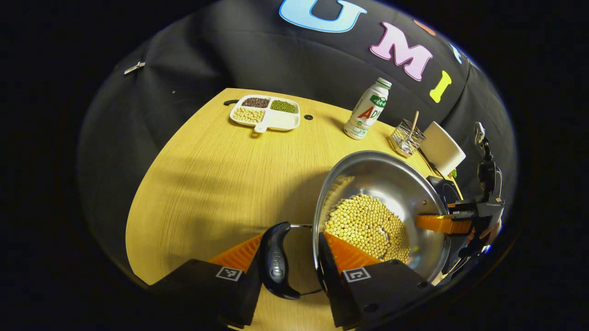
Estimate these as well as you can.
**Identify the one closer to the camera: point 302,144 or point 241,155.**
point 241,155

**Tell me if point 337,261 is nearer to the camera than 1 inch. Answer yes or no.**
no

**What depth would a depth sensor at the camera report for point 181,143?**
8.3 inches

